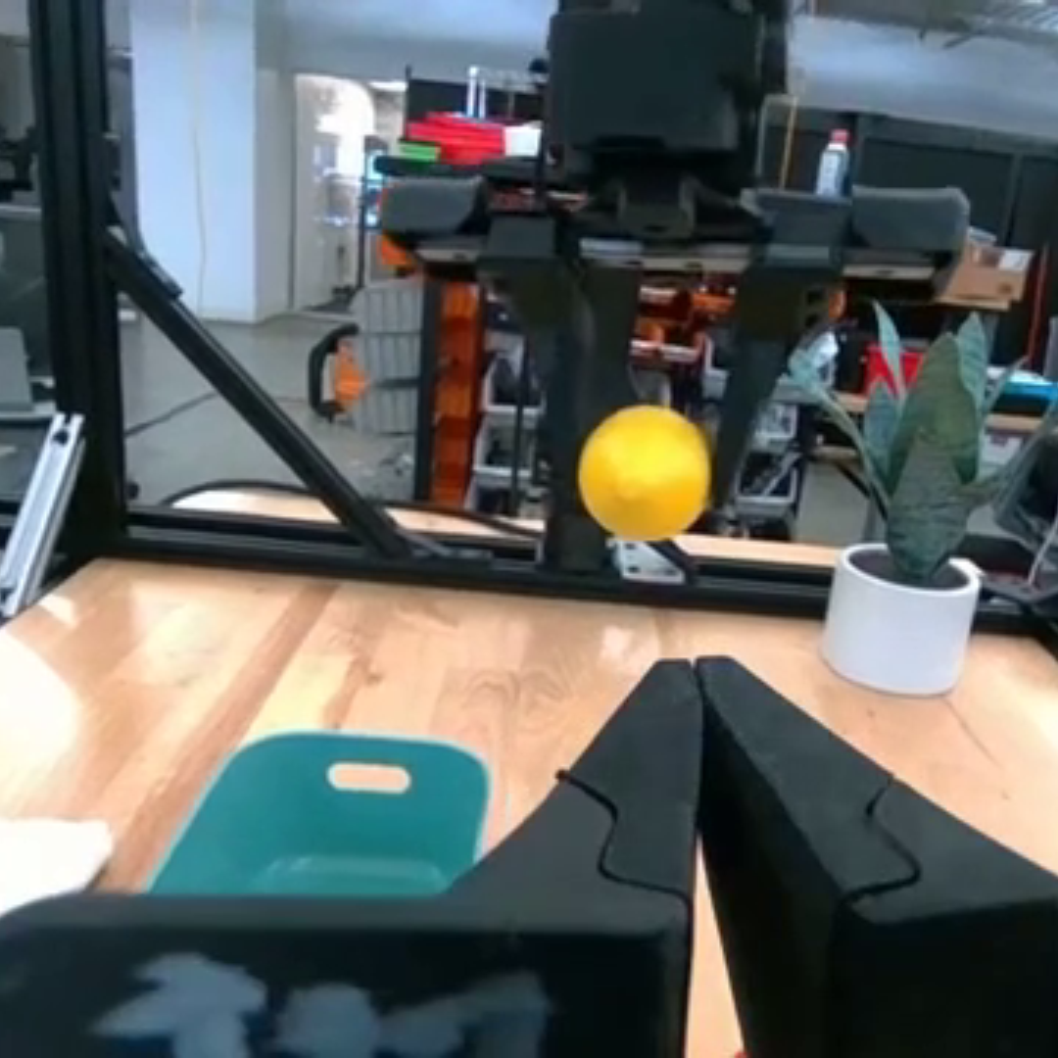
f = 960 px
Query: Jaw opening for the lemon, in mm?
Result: approx. 40 millimeters
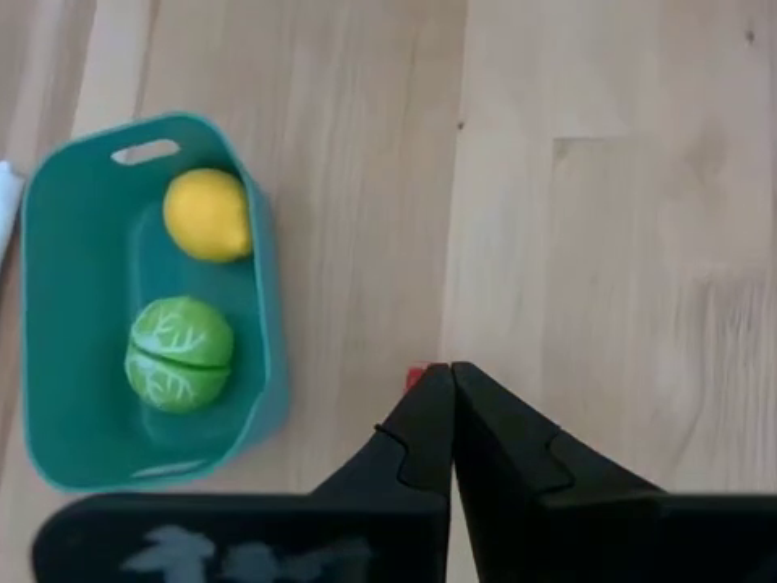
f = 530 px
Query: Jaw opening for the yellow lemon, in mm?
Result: approx. 39 millimeters
